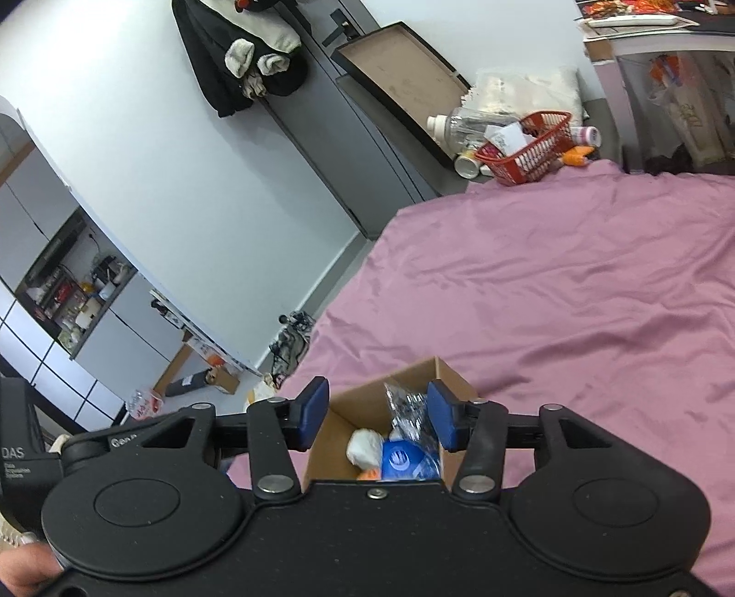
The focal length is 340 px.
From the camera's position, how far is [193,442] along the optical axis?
6.7cm

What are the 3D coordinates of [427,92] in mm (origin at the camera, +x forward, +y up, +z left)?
(812, 583, -139)

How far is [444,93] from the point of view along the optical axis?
84.5cm

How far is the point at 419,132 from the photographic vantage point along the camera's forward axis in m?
0.750

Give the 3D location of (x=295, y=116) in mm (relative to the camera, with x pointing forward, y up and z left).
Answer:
(1379, 858, 376)

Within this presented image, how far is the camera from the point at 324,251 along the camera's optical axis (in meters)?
1.710

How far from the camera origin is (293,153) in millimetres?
1536

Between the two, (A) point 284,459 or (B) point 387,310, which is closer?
(A) point 284,459

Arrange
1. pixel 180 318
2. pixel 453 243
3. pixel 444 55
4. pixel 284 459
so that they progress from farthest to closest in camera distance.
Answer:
pixel 180 318 → pixel 444 55 → pixel 453 243 → pixel 284 459

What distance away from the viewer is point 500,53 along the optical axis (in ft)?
2.462

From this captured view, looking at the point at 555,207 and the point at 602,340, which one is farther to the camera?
the point at 555,207

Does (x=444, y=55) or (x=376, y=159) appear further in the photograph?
(x=376, y=159)

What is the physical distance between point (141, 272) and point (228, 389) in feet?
2.330

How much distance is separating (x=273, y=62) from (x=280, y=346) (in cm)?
112.7

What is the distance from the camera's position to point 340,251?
1777mm

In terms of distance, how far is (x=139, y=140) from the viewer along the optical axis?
1.029 m

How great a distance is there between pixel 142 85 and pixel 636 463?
167.8cm

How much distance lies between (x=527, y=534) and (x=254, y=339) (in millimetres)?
1566

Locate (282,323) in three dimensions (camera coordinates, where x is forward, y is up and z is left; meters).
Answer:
(1.562, -0.097, 0.440)

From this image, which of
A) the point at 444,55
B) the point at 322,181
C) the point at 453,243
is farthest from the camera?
the point at 322,181

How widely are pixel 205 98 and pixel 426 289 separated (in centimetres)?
136.6

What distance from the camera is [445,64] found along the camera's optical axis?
2.816ft

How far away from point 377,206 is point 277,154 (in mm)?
556
